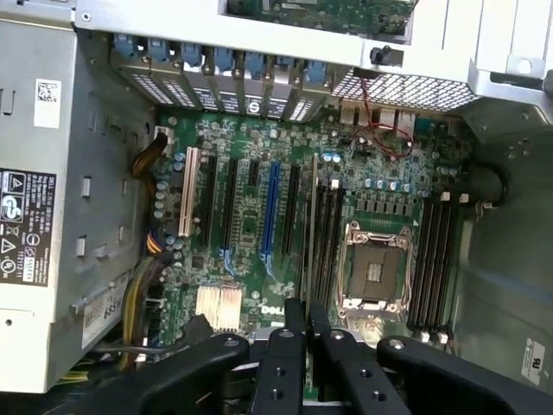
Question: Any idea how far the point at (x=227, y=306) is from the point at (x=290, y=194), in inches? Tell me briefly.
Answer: The 3D distance between the point at (x=227, y=306) and the point at (x=290, y=194) comes to 5 in.

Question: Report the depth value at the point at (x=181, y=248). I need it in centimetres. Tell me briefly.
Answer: The point at (x=181, y=248) lies at roughly 34 cm from the camera.

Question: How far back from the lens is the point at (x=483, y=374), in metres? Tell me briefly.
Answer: Relative to the camera, the point at (x=483, y=374) sits at a depth of 0.08 m.

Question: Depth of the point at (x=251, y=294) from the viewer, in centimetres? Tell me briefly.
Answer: In camera coordinates, the point at (x=251, y=294) has a depth of 35 cm.

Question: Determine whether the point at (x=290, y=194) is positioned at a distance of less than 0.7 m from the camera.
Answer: Yes

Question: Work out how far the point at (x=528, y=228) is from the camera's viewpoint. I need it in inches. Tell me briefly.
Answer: The z-distance from the camera to the point at (x=528, y=228) is 11 in.

